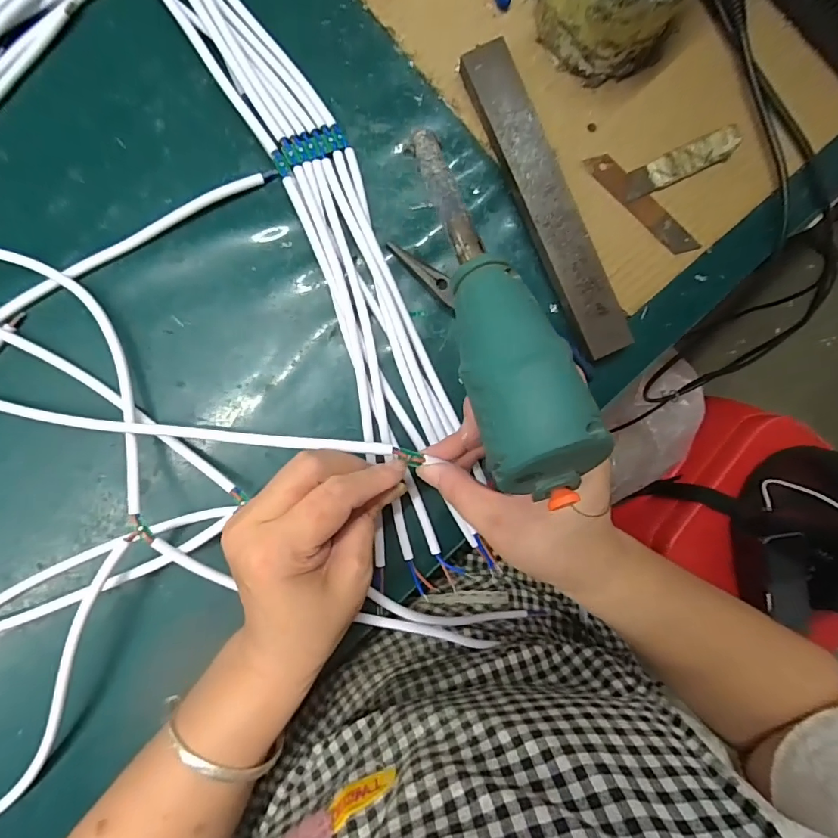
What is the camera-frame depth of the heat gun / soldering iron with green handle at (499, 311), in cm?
18.9
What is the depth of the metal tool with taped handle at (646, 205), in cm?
31.2
